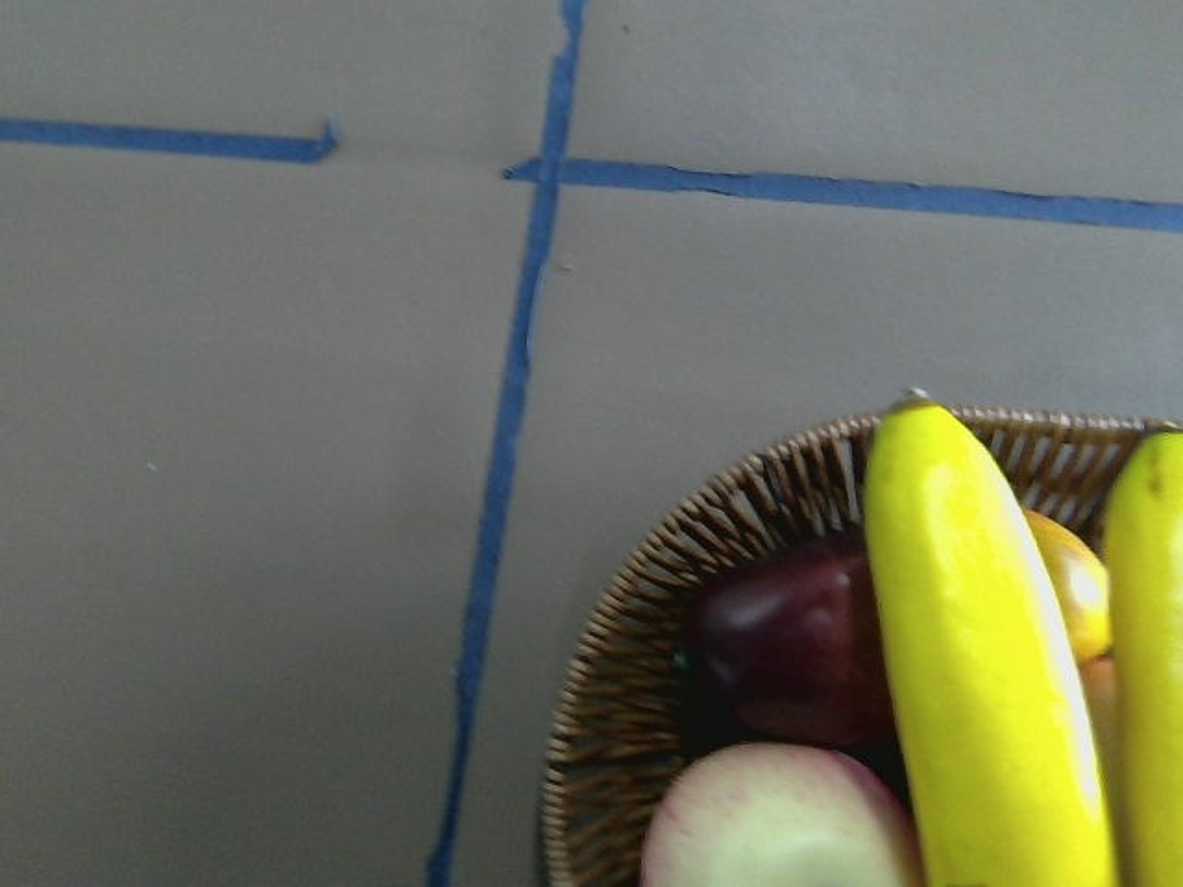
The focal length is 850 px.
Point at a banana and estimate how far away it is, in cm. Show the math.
Location: (987, 697)
Endpoints: (887, 666), (1065, 632)
Size in pixels = √((1065 - 887)² + (666 - 632)²) = 181 px
Physical size ≈ 4.0 cm
Distance = focal length · physical size / size in pixels = 850 · 4.0 / 181 = 18.8 cm
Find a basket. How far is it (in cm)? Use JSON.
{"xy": [618, 747], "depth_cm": 27.2}
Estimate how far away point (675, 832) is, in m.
0.233
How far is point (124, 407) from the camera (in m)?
0.335
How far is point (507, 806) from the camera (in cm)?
30.2
